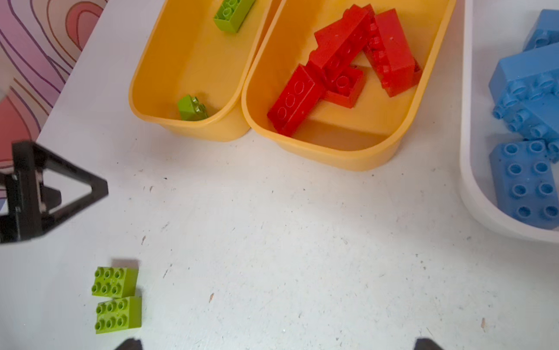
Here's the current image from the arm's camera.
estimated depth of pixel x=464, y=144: 20.8 cm
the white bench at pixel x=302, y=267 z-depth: 28.5 cm
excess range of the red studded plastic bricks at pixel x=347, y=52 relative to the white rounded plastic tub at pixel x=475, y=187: 10.0 cm
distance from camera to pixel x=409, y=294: 24.7 cm
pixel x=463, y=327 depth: 22.8 cm
